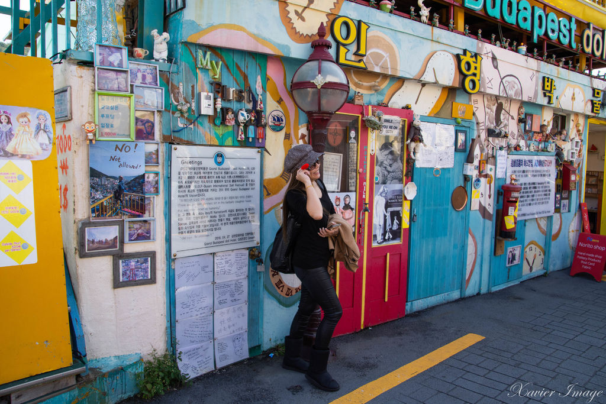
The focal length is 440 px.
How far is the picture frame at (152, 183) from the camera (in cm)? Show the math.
Endpoints: (151, 171), (151, 195)
Real size: about 19.2 cm
Size in pixels = 195 - 171 = 24 px
Depth = focal length * real size / size in pixels = 440 * 19.2 / 24 = 352.0 cm
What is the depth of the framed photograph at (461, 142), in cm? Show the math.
Endpoints: (461, 129), (460, 152)
Real size: about 32.0 cm
Size in pixels = sqrt((461 - 460)^2 + (152 - 129)^2) = 23 px
Depth = focal length * real size / size in pixels = 440 * 32.0 / 23 = 612.2 cm
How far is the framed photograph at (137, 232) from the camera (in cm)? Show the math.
Endpoints: (124, 230), (155, 230)
Real size: about 25.2 cm
Size in pixels = 155 - 124 = 31 px
Depth = focal length * real size / size in pixels = 440 * 25.2 / 31 = 357.7 cm
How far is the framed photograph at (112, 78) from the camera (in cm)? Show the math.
Endpoints: (95, 78), (129, 81)
Real size: about 26.2 cm
Size in pixels = sqrt((129 - 95)^2 + (81 - 78)^2) = 34 px
Depth = focal length * real size / size in pixels = 440 * 26.2 / 34 = 339.1 cm
